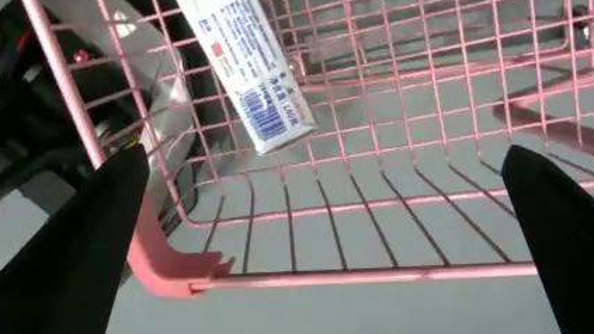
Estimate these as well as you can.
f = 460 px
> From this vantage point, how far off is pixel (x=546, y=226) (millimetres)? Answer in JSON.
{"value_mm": 109}
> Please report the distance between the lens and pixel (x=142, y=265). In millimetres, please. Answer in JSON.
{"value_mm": 262}
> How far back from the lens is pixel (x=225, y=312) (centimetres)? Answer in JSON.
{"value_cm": 116.1}
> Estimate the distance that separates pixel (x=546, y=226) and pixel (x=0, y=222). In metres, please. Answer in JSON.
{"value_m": 1.300}
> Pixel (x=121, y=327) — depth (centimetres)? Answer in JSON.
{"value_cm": 122.8}
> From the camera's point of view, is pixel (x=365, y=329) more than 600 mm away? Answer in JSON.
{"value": true}
